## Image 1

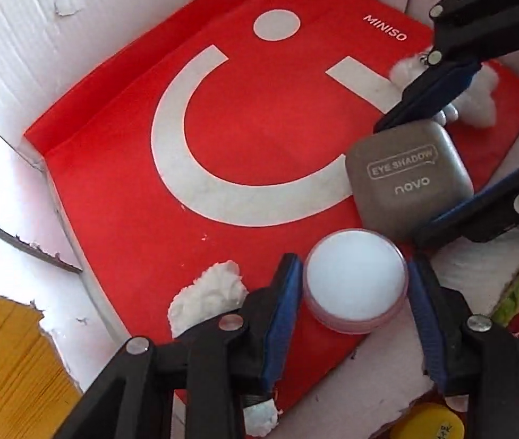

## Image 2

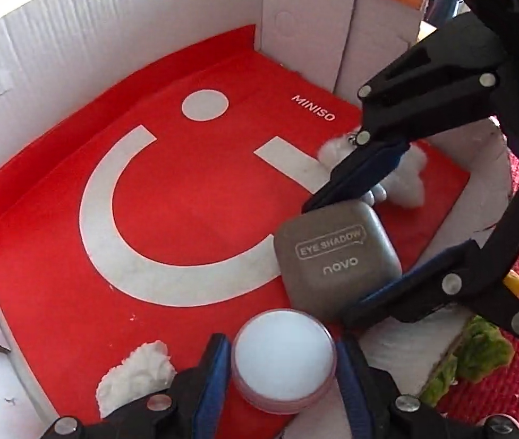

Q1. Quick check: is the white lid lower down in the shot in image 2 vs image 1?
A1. Yes.

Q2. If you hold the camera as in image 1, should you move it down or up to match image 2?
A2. Up.

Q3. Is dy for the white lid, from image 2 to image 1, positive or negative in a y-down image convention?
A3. Negative.

